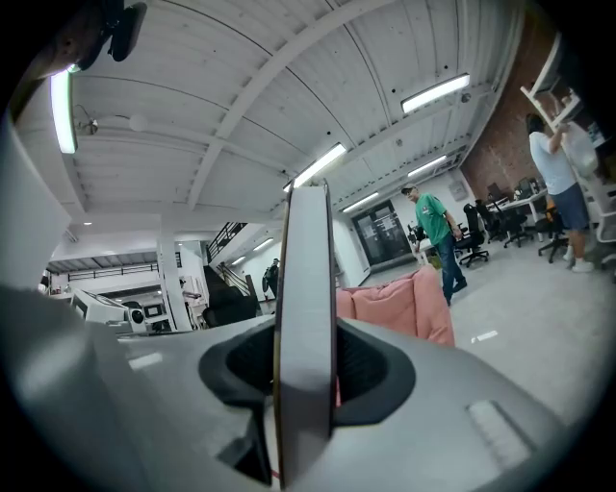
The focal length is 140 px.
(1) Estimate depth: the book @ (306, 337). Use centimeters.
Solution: 7.1 centimeters
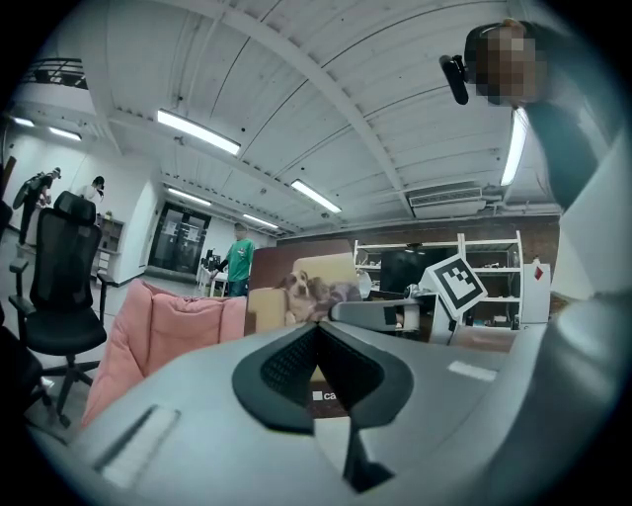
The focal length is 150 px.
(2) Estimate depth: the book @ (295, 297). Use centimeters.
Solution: 19.4 centimeters
